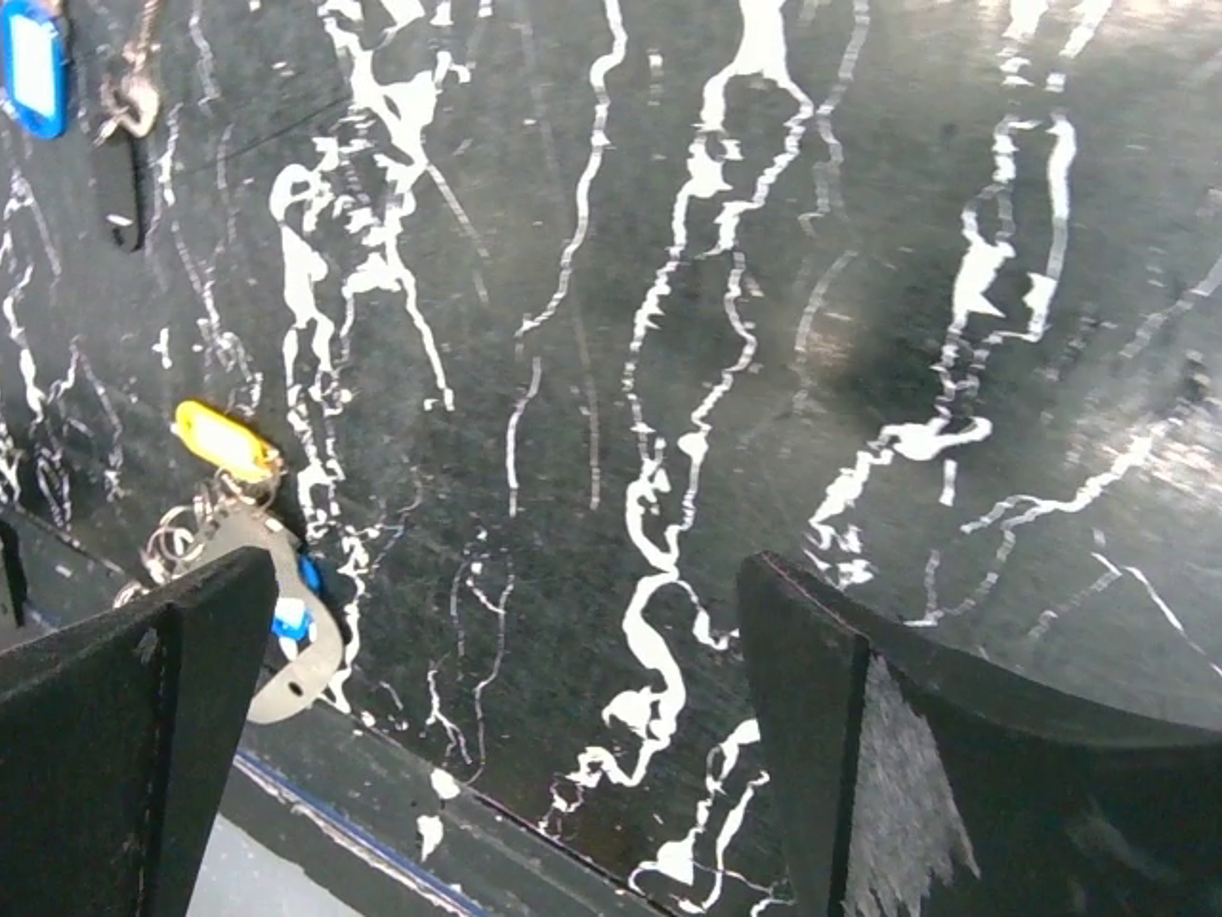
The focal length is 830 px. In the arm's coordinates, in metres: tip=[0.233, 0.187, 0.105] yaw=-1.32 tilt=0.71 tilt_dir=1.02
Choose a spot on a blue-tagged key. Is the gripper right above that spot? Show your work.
Blue-tagged key: pixel (39, 106)
Spot straight below the gripper: (686, 420)
Gap right in the picture ≈ -0.248 m
Gap up in the picture ≈ 0.081 m
Picture right, in the arm's axes = (cos(yaw), sin(yaw)) = (cos(-1.32), sin(-1.32)) = (0.248, -0.969)
Picture up, in the arm's axes = (-sin(yaw), cos(yaw)) = (0.969, 0.248)
Move = gap right × picture right + gap up × picture up = -0.248 × (0.248, -0.969) + 0.081 × (0.969, 0.248) = (0.017, 0.260) m
Target = tip + move = (0.233, 0.187) + (0.017, 0.260) = (0.250, 0.447) m
Length of the move = √(0.017² + 0.260²) = 0.261 m
Lined up (within 0.02 m)? 0.261 ≥ 0.02, so no
